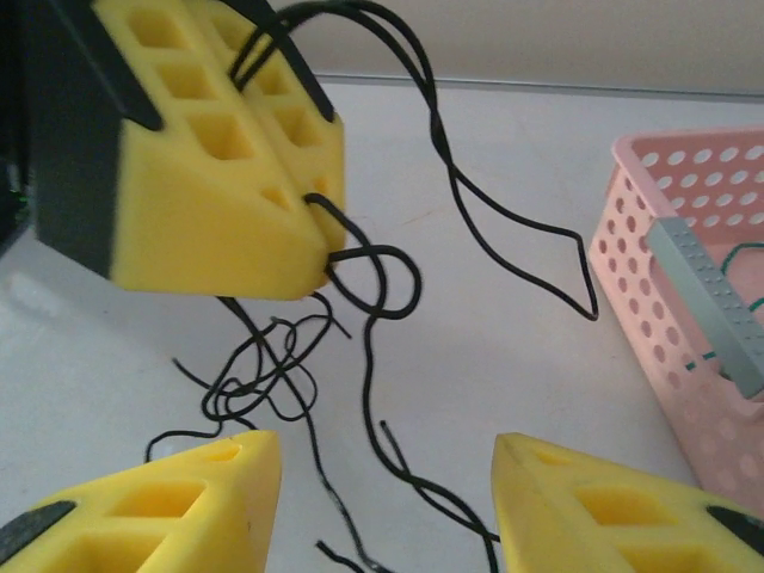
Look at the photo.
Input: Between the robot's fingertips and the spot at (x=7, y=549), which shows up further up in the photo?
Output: the robot's fingertips
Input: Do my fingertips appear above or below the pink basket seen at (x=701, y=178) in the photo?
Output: below
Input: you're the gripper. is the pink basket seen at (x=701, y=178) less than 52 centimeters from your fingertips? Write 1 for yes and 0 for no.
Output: 1
